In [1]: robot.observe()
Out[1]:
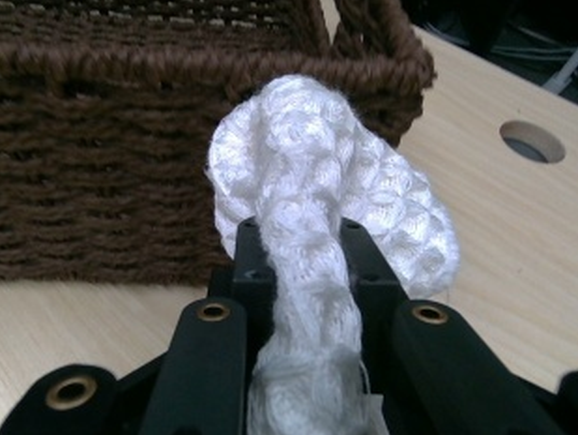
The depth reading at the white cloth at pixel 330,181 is 8.4 cm.
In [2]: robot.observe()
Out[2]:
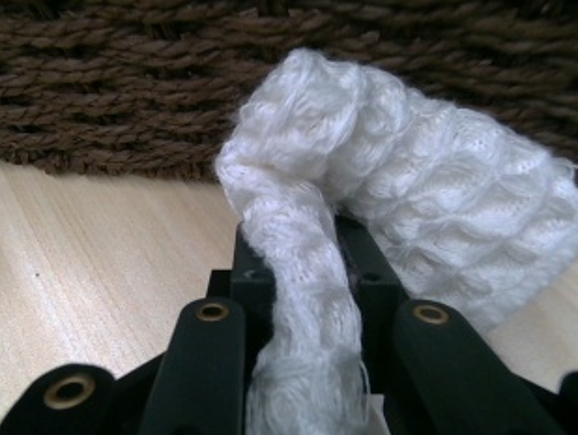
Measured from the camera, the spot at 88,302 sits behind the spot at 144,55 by 3.2 cm.
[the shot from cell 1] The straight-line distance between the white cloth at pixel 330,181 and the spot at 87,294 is 16.3 cm.
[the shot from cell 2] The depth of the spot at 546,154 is 8.2 cm.
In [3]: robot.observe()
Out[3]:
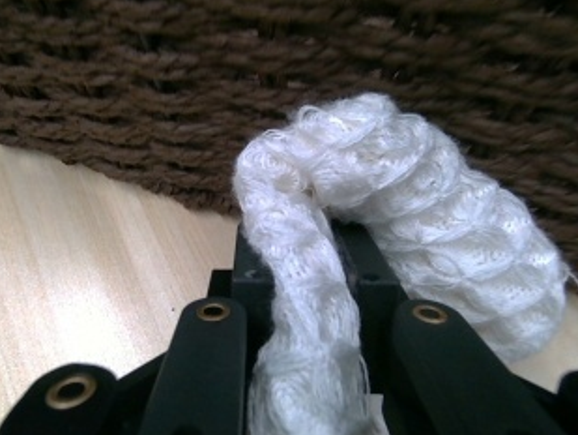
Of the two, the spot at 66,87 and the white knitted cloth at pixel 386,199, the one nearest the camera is the white knitted cloth at pixel 386,199.
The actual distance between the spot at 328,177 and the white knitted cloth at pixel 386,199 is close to 1.3 cm.
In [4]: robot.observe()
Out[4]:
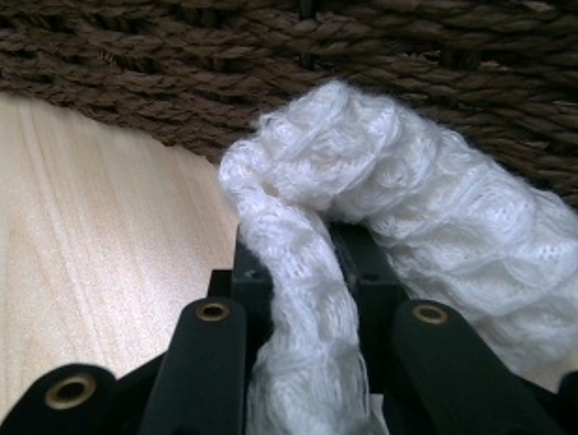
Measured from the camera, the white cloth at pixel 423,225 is 8.1 cm away.
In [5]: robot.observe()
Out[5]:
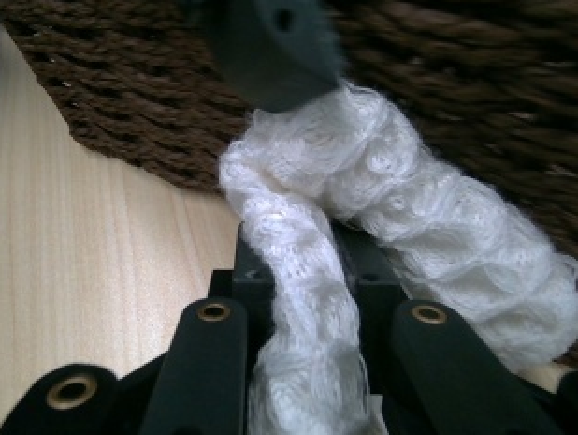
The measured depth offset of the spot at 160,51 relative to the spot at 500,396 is 5.5 cm.
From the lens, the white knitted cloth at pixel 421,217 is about 7.8 cm away.
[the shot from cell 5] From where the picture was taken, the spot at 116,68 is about 12.1 cm away.
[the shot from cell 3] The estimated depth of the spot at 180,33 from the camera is 8.6 cm.
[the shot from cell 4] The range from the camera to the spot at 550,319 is 7.9 cm.
